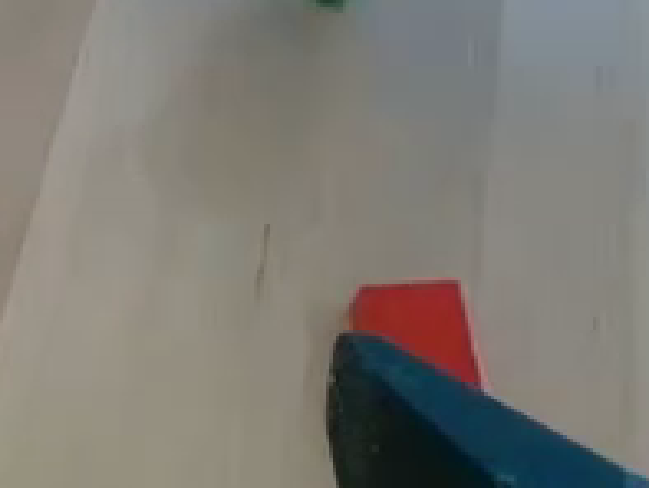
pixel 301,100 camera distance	37.3 cm.
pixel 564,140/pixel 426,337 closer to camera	Pixel 426,337.
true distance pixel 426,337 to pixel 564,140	9.5 cm.
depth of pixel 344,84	37.9 cm.
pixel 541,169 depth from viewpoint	37.9 cm.
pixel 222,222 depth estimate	34.7 cm.
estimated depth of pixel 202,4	38.2 cm.
